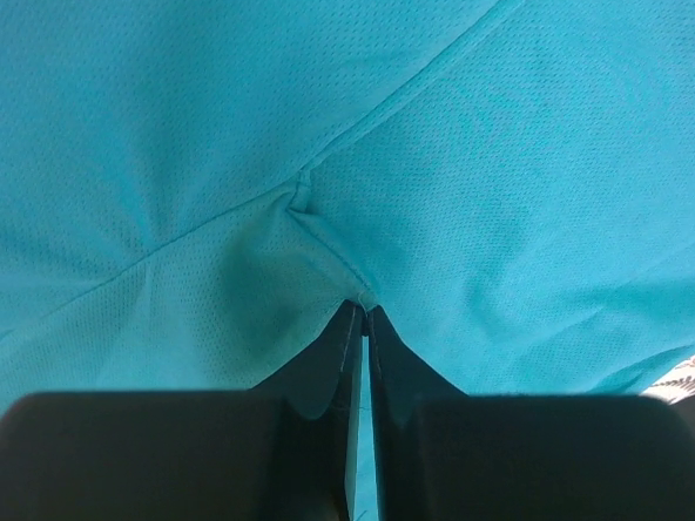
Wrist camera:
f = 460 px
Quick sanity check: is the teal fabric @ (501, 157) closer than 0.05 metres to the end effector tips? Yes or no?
no
